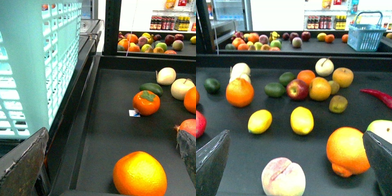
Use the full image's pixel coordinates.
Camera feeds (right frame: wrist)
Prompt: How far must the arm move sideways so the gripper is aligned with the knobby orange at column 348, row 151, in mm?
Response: right 123 mm

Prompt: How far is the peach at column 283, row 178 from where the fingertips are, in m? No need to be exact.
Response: 0.21 m

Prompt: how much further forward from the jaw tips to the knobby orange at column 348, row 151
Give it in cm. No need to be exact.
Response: 15 cm

